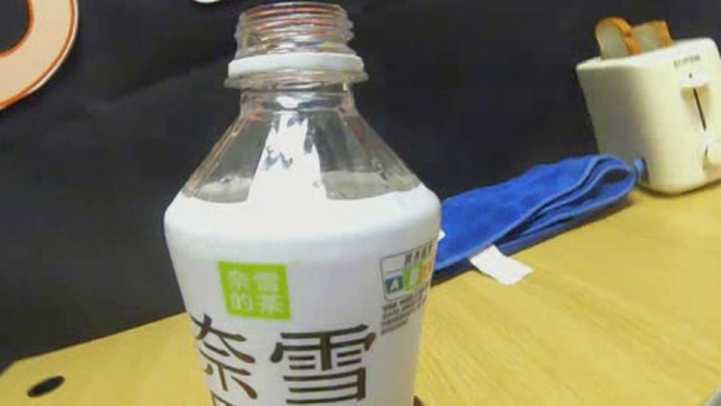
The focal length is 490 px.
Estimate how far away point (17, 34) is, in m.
0.488
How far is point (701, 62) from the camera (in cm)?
35.1
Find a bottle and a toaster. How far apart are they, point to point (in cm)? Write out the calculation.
Bottle: pixel (305, 320), depth ≈ 8.6 cm
Toaster: pixel (666, 114), depth ≈ 37.9 cm
Offset across the image ≈ 37.0 cm
Depth offset = 37.9 - 8.6 = 29.3 cm
Straight-line distance = √(offset across the image² + depth offset²) = √(37.0² + 29.3²) = 47.2 cm
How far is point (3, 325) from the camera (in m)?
0.572
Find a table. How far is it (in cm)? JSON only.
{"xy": [619, 339], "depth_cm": 24.5}
